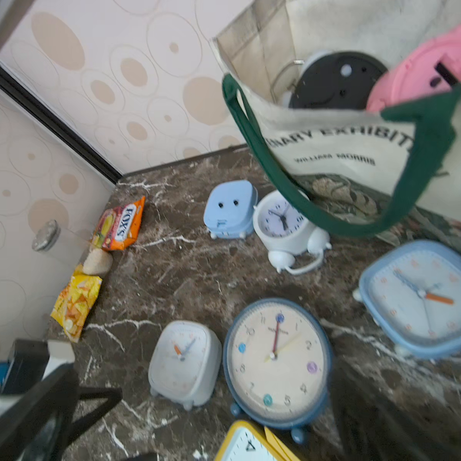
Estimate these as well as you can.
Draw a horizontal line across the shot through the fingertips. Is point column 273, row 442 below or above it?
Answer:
below
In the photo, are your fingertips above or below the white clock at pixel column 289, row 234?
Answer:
below
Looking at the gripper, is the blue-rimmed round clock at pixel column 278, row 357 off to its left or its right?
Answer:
right
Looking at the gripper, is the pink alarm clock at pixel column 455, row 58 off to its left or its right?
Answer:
right
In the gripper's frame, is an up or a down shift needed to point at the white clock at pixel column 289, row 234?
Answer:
down
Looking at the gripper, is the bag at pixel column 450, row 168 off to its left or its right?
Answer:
right
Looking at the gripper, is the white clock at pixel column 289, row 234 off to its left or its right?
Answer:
right
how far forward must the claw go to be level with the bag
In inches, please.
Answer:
4.5 in
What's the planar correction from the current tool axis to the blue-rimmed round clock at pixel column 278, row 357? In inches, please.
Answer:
3.4 in to the right and 6.5 in down
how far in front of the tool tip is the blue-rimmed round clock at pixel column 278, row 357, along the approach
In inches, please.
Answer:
5.4 in
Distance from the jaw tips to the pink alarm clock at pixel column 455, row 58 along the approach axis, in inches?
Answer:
8.1 in
